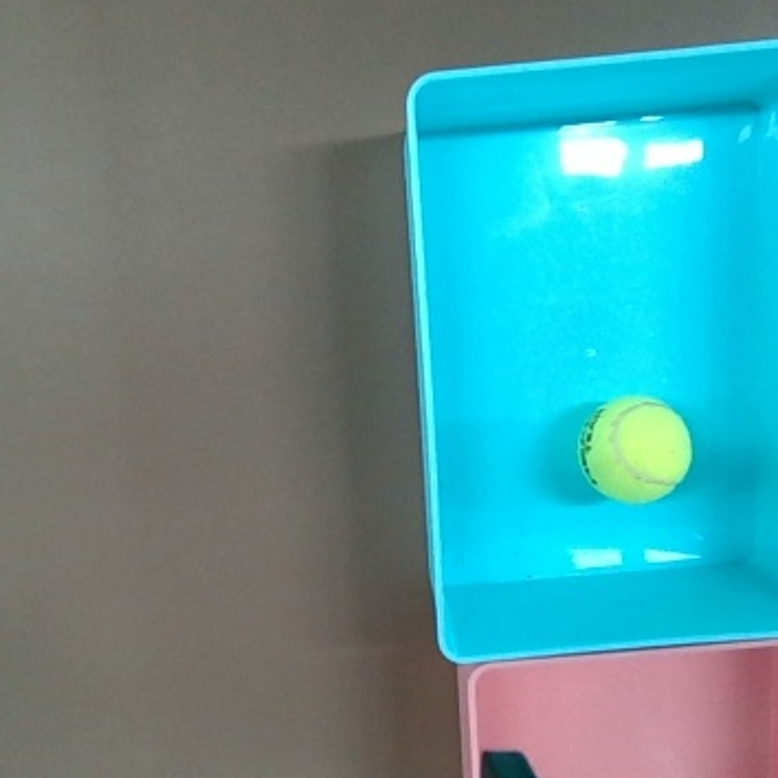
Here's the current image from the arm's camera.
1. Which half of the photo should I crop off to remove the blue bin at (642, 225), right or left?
Right.
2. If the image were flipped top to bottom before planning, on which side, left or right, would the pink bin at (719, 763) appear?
Right.
